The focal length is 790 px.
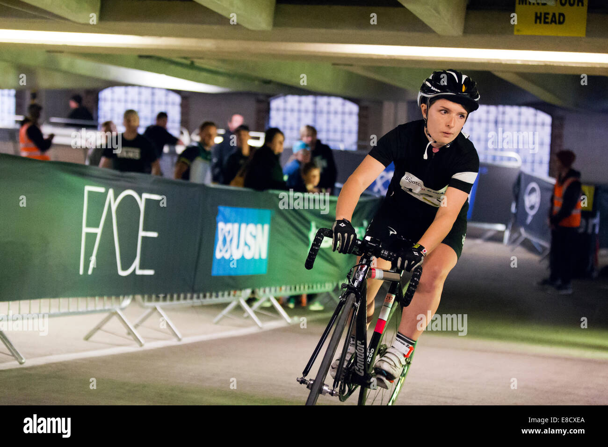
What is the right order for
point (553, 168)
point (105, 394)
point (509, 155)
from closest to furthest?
point (105, 394), point (509, 155), point (553, 168)

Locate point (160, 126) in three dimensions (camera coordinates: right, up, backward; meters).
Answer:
(-2.45, 1.65, -13.40)

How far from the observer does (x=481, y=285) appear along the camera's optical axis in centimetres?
1516

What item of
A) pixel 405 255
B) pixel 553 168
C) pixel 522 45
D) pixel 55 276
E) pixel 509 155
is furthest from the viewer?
pixel 553 168

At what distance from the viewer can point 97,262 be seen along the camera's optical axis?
23.9ft

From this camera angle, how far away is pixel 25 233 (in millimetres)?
6629

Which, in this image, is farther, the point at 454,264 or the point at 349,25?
the point at 349,25

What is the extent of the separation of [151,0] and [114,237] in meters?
4.68

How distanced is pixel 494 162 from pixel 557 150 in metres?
7.37

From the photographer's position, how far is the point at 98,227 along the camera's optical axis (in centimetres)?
725

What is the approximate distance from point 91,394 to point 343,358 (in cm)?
225

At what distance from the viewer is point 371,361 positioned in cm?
474

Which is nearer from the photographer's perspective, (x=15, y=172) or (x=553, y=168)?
(x=15, y=172)

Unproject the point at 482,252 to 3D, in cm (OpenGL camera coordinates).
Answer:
(469, -76, -2066)

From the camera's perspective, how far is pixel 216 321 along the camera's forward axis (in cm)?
996

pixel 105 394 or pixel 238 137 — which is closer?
pixel 105 394

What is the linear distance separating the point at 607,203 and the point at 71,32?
13472 mm

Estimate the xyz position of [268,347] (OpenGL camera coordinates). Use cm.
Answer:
(-38, -132, -837)

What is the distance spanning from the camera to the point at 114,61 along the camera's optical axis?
1734cm

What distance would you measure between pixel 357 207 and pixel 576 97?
505 inches

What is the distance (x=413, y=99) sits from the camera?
26.0 meters

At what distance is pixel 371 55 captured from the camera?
11.2 meters

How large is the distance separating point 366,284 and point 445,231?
552 mm
